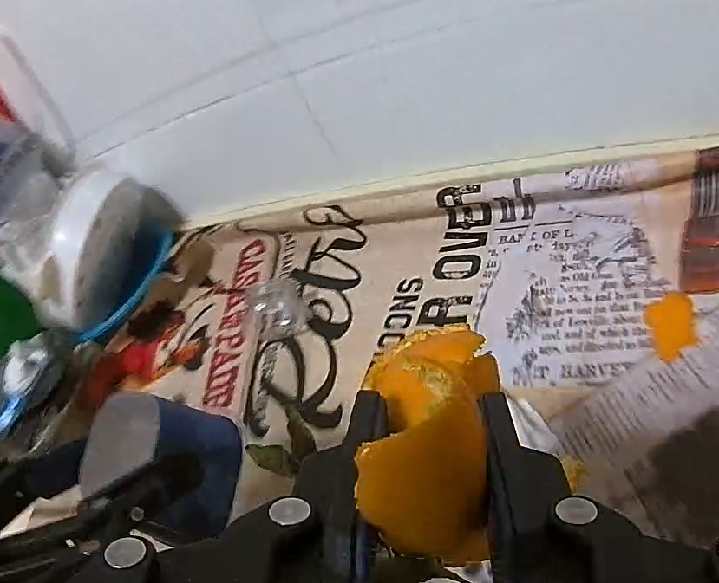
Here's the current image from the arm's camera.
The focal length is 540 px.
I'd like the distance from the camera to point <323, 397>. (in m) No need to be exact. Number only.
0.40
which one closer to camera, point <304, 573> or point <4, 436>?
point <304, 573>
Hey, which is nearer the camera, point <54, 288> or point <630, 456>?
point <630, 456>
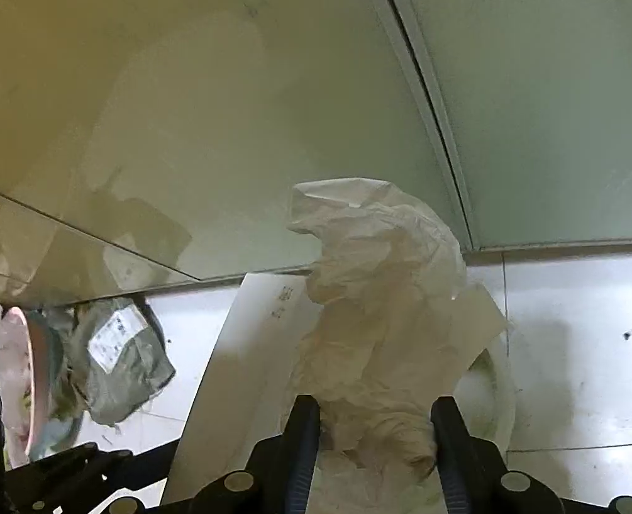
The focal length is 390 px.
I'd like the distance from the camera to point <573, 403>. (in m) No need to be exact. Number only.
0.30
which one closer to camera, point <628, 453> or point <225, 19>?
point <225, 19>
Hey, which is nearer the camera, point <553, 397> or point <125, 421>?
point <553, 397>
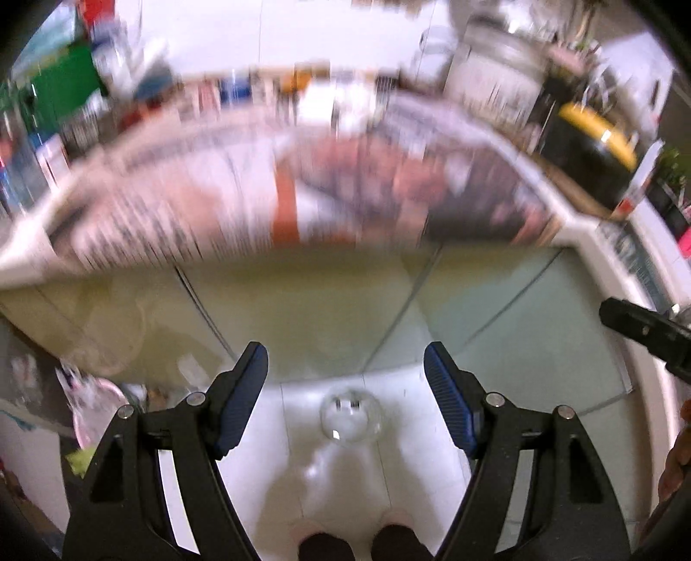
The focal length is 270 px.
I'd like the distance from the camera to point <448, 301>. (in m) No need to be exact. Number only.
0.49
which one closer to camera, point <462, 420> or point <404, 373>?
point <462, 420>
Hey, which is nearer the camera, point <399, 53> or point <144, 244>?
point <144, 244>
